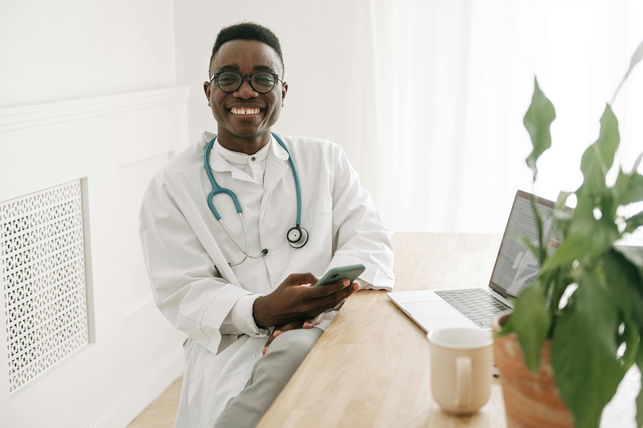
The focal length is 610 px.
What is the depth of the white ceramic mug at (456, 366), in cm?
91.0
